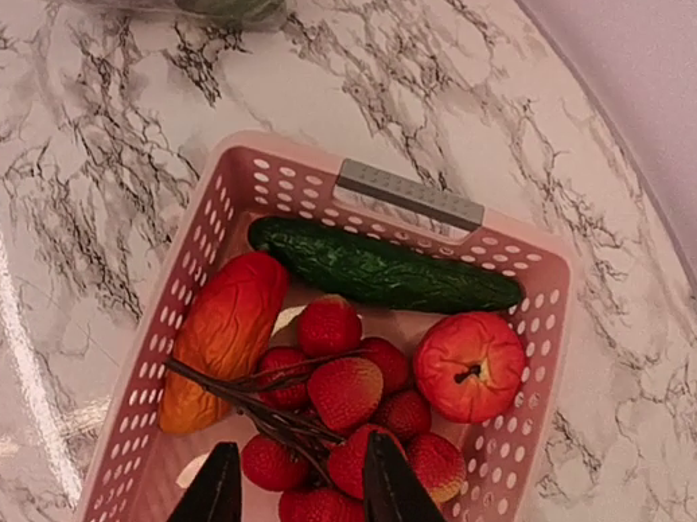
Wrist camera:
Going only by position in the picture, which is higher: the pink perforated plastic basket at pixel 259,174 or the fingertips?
The pink perforated plastic basket at pixel 259,174
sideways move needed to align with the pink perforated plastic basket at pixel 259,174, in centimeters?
Left: 1.9 cm
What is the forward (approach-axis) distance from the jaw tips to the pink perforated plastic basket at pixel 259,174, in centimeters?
18.4 cm
